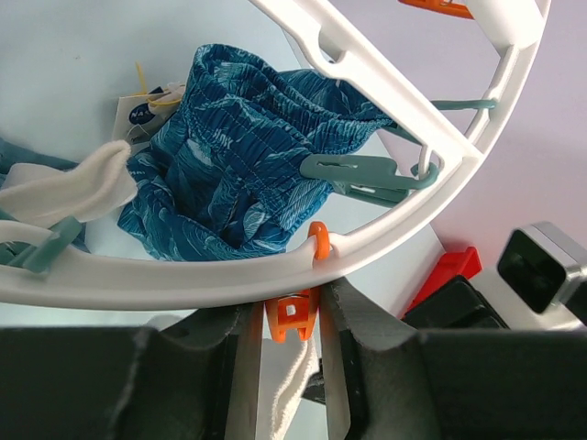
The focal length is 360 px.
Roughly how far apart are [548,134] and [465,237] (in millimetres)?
346

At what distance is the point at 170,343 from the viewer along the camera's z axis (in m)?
0.04

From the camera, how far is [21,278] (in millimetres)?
84

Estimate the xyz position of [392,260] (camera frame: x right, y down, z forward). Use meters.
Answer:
(0.200, 0.081, 0.777)

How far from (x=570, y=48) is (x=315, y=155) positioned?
49.6 centimetres

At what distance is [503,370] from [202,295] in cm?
7.4

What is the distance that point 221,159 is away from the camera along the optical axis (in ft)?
0.75

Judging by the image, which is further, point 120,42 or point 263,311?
point 120,42

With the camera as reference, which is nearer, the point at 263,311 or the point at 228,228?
the point at 263,311

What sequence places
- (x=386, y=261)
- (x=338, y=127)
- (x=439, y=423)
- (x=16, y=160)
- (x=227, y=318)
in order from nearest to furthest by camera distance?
(x=439, y=423), (x=227, y=318), (x=338, y=127), (x=16, y=160), (x=386, y=261)

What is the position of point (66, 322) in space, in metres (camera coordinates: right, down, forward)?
(-0.231, 0.100, 0.364)

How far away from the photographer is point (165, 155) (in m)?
0.28

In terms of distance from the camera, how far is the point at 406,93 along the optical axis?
0.11 m

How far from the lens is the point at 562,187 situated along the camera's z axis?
0.64 m

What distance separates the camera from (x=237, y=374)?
0.08 meters

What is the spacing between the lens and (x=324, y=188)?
18.5 centimetres

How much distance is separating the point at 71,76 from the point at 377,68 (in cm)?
38.4

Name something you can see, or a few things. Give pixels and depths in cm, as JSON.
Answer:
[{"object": "orange clip", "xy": [293, 316], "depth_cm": 12.0}]
